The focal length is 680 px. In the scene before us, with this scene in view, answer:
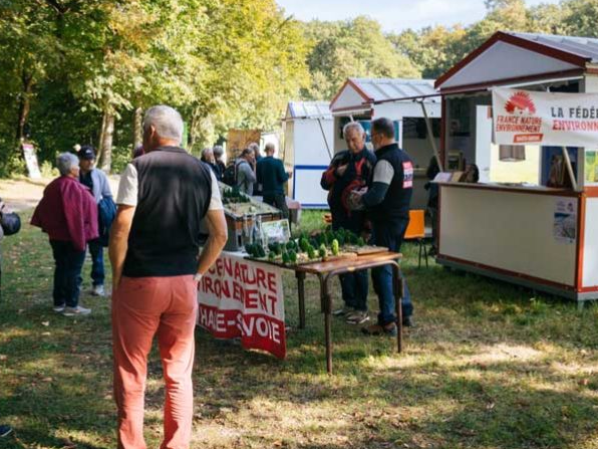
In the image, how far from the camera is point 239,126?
144 ft

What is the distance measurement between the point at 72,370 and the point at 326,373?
212 centimetres

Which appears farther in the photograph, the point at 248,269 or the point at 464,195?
the point at 464,195

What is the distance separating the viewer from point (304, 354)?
6.16m

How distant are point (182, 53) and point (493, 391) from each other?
20.3 meters

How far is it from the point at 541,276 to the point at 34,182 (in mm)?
24854

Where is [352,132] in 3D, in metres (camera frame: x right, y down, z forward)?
(0.53, -0.91, 6.65)

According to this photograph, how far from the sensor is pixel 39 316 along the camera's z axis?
24.6 ft

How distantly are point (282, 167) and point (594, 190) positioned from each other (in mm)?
4933

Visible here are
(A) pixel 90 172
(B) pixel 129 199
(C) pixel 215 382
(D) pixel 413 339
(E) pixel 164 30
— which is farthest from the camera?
(E) pixel 164 30

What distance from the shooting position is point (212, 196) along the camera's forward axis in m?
3.81

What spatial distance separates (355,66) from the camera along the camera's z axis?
2603 inches

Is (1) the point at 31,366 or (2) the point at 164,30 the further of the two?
(2) the point at 164,30

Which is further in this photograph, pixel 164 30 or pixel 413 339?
pixel 164 30

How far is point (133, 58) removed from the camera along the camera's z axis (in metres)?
20.9

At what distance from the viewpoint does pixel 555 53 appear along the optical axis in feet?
25.7

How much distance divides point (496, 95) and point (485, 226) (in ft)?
7.58

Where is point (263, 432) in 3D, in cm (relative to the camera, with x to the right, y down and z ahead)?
(-24, 137, 452)

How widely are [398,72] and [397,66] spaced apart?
111 cm

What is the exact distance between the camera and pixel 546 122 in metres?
7.34

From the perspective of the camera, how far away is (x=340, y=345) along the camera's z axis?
639cm

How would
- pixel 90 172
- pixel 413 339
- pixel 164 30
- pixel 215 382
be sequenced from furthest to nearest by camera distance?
pixel 164 30 > pixel 90 172 > pixel 413 339 > pixel 215 382

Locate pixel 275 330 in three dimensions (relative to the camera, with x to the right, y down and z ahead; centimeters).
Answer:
(-20, 89, 574)
